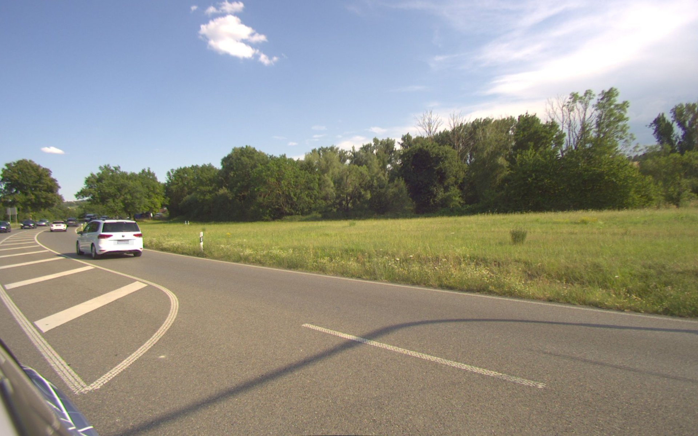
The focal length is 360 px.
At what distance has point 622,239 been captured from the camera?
32.1 ft

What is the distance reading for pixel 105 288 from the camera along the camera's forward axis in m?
8.44

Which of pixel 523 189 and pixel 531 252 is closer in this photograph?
pixel 531 252

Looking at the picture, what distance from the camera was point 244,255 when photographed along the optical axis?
1424cm

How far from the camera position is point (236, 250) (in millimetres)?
14318

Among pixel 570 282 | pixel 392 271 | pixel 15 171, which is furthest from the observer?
pixel 15 171

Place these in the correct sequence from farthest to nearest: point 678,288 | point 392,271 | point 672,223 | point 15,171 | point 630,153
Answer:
point 15,171
point 630,153
point 672,223
point 392,271
point 678,288

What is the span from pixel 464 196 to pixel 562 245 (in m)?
53.4

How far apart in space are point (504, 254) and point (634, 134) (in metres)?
40.0

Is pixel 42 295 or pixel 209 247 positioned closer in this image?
pixel 42 295

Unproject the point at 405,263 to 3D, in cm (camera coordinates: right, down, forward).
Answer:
(180, 133, 1051)

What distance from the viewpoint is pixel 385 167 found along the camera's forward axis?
69.9m

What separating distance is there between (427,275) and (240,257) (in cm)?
813

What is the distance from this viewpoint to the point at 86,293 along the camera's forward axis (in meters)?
7.79

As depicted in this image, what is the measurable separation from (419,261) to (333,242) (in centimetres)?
506

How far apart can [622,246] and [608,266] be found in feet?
7.34

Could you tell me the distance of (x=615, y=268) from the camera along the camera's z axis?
758 cm

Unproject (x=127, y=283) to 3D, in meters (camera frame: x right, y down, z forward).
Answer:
(-5.46, 1.64, 9.14)

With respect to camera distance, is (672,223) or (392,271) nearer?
(392,271)

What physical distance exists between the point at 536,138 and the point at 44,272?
4975cm

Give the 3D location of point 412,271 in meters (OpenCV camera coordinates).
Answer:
(1.76, 1.36, 9.23)

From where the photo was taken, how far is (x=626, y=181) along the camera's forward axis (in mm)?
36189

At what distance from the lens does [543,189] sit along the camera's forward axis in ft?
136
